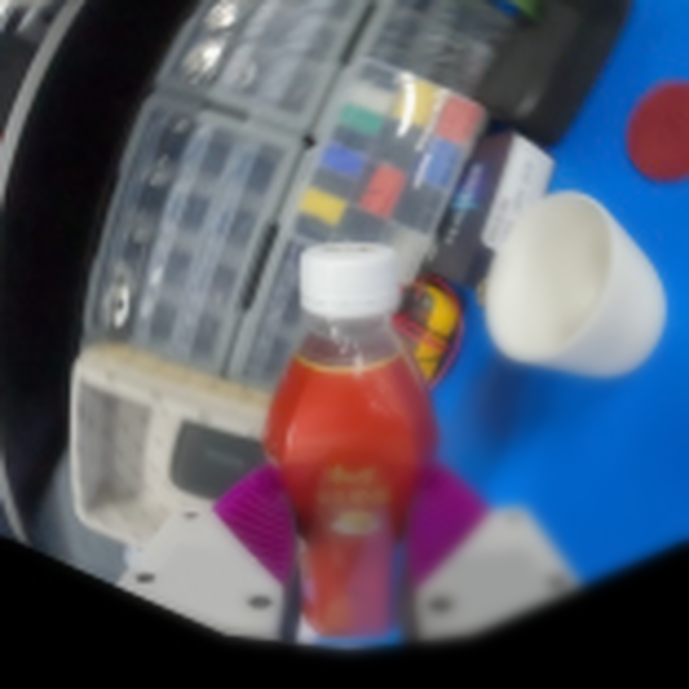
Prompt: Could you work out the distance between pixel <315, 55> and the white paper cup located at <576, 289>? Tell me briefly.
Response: I get 13.2 in.

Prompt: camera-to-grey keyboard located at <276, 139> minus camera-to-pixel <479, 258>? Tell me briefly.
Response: The grey keyboard located at <276, 139> is 1.8 in farther back.

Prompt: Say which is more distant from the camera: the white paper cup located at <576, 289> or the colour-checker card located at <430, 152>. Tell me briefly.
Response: That's the colour-checker card.

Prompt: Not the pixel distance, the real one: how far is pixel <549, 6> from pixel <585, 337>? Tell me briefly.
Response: It comes to 11.2 in.

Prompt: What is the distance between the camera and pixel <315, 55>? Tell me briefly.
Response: Its depth is about 12.4 in.

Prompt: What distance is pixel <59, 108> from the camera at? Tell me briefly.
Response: Around 8.5 in.

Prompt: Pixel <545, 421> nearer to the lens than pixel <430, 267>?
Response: Yep

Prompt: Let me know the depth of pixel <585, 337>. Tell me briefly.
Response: I'd say 5.7 in.

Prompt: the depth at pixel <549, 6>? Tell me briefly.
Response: Close to 7.3 in.

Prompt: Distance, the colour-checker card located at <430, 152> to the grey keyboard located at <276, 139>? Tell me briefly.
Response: roughly 6.0 in

